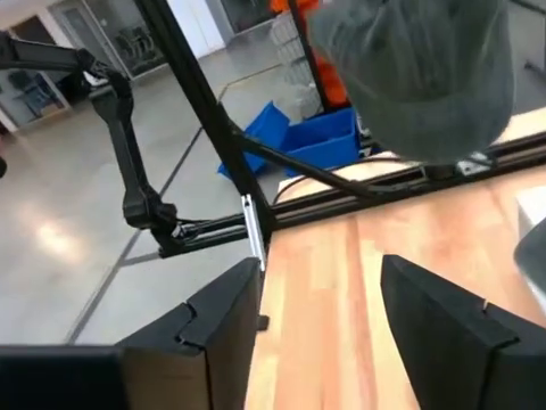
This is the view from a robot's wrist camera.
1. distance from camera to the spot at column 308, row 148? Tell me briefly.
Close to 92.1 inches.
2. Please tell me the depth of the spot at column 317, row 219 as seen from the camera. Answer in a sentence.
It's 29.8 inches away.
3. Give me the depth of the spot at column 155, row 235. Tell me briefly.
Roughly 32.8 inches.
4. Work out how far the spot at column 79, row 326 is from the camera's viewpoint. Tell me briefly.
84.4 inches or so.
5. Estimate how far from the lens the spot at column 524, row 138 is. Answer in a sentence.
That's 26.7 inches.
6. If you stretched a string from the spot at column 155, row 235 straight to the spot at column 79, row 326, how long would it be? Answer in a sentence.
I'd say 66.6 inches.
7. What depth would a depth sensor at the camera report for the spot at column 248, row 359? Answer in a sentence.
The depth is 3.5 inches.
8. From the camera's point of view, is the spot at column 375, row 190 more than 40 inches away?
No
